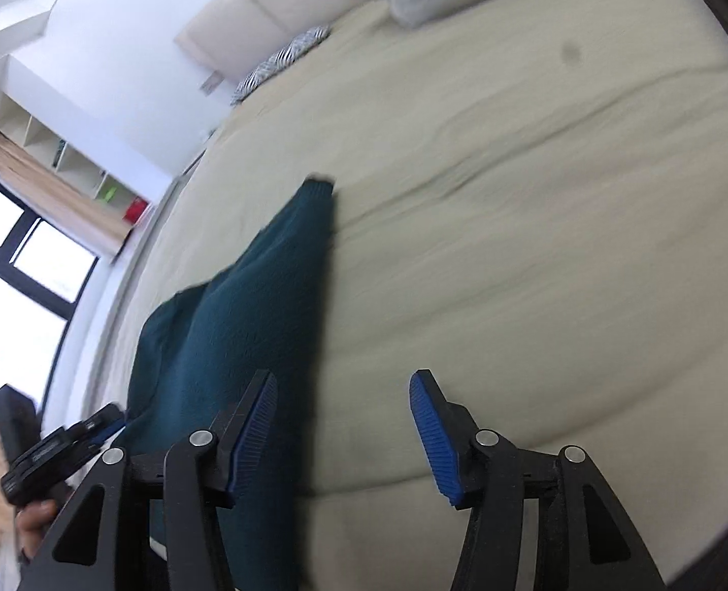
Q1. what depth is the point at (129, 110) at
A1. 1.44 m

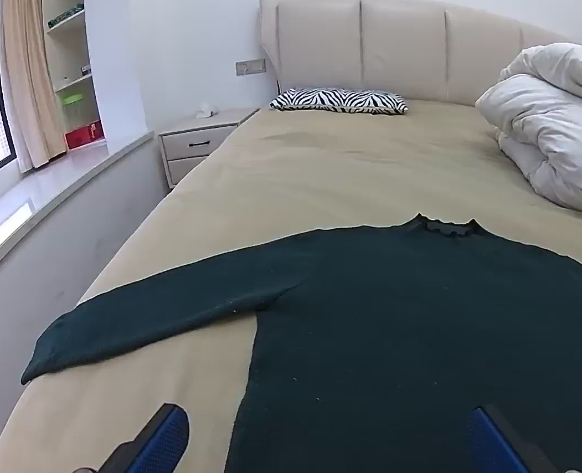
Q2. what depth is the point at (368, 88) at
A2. 1.61 m

